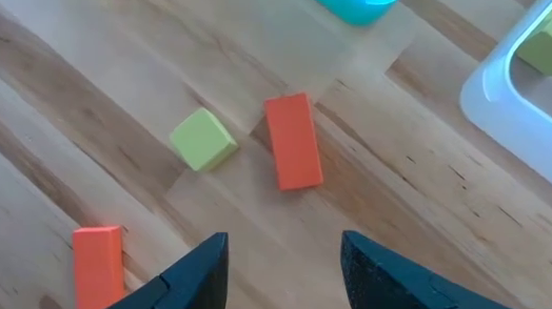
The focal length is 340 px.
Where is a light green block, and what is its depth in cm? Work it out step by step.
Position in the image: (201, 139)
Edges: (182, 158), (222, 125)
Span in pixels = sqrt((222 - 182)^2 + (158 - 125)^2) = 52 px
True span ≈ 3.2 cm
Distance from the camera = focal length * true span / span in pixels = 340 * 3.2 / 52 = 20.9 cm
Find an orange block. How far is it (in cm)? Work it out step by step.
Position in the image: (288, 108)
Edges: (285, 97), (301, 187)
Span in pixels = sqrt((301 - 285)^2 + (187 - 97)^2) = 91 px
True span ≈ 6.0 cm
Distance from the camera = focal length * true span / span in pixels = 340 * 6.0 / 91 = 22.4 cm
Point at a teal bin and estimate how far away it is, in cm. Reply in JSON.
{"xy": [362, 13], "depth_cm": 20.7}
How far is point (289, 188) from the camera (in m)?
0.225
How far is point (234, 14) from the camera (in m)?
0.241
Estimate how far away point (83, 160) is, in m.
0.254
